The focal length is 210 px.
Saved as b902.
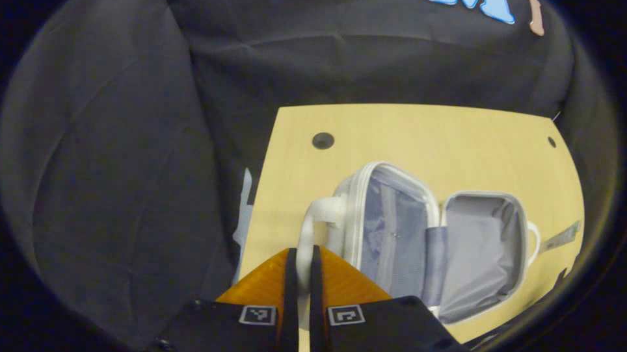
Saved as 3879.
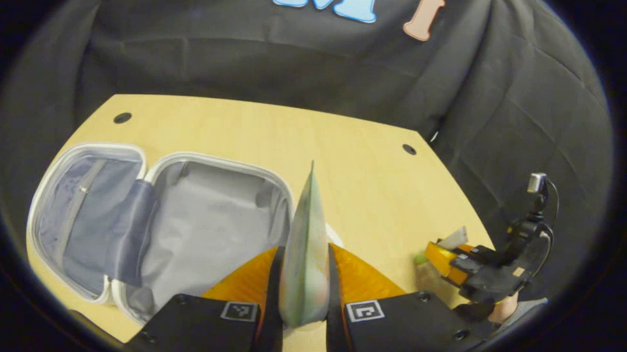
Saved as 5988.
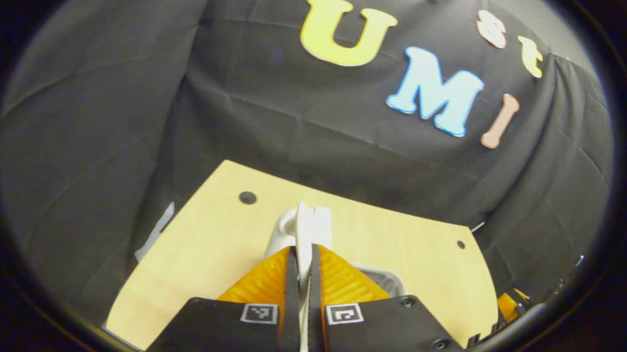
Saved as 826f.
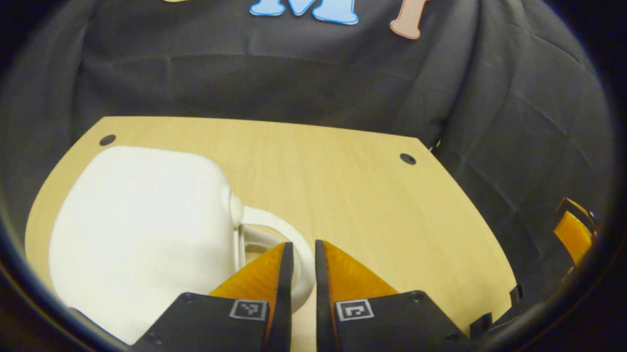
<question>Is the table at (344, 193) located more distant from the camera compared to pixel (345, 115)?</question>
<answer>Nope</answer>
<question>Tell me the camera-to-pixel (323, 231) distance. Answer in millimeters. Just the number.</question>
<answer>360</answer>
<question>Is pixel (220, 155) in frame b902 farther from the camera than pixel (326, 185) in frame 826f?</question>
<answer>Yep</answer>
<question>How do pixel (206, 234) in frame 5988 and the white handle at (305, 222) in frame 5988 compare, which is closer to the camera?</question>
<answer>white handle at (305, 222) in frame 5988</answer>
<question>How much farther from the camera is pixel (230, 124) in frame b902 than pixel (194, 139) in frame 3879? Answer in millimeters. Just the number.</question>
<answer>599</answer>
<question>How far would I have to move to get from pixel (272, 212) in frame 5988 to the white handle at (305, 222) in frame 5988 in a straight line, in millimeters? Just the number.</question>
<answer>475</answer>
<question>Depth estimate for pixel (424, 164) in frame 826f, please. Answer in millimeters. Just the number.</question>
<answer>621</answer>
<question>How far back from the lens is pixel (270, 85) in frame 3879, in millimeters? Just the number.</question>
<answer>744</answer>
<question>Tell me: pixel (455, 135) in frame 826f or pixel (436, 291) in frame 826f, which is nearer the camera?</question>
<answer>pixel (436, 291) in frame 826f</answer>
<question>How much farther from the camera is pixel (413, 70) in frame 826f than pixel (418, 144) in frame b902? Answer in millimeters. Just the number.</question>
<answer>183</answer>
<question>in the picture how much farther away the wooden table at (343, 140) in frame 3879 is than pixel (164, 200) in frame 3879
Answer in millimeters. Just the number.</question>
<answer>319</answer>
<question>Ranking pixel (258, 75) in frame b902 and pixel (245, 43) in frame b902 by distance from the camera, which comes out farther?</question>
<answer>pixel (258, 75) in frame b902</answer>
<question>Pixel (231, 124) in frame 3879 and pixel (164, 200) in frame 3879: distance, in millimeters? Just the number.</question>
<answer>310</answer>
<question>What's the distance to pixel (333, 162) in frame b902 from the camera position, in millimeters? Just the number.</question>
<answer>519</answer>
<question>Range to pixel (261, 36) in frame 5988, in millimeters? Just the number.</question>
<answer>671</answer>
